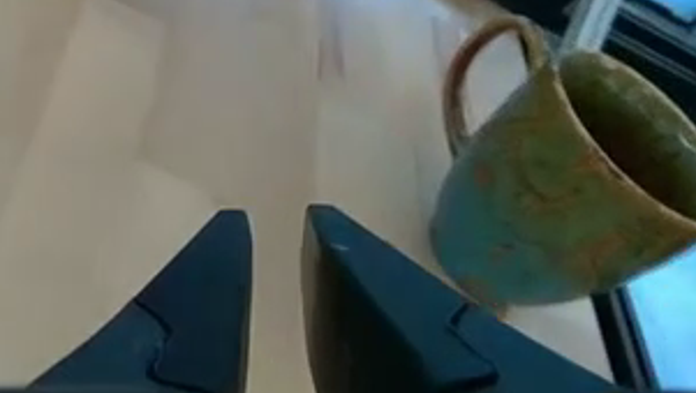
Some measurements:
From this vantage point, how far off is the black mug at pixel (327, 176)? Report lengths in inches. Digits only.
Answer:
not in this picture
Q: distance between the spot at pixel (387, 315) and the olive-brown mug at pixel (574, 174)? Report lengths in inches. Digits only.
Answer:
10.7
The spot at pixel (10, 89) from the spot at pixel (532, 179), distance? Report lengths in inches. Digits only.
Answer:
9.2
